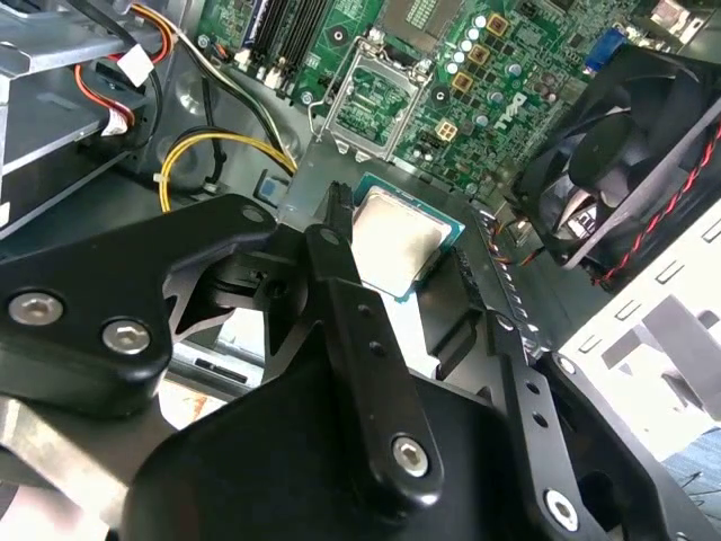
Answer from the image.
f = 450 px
How long would a straight line from the black fan at pixel column 631, row 147 to the cpu at pixel column 401, row 237 be (centimeters)? Round it.
Answer:
12 centimetres
What's the depth to the socket at pixel column 379, row 96 (centimeters)? Round it.
Answer:
30 centimetres
Is distance camera to the cpu at pixel column 401, row 237 smaller than 9 centimetres?
Answer:
no
How far apart are the spot at column 24, row 56 and the socket at pixel column 379, row 96 in real space, point to point (centimeters)? Round it.
Answer:
19 centimetres
Which is further off, the spot at column 208, row 241 or the black fan at pixel column 631, row 147?
Answer:
the black fan at pixel column 631, row 147
Camera distance of the spot at column 24, row 56 (centimeters)? Round it.
Answer:
16 centimetres
The spot at column 30, row 87 is how far from the camera (centimeters)? Round it.
Answer:
24 centimetres
I need to know if the spot at column 679, row 475 is closer than 310 centimetres to the camera.
Answer:
yes
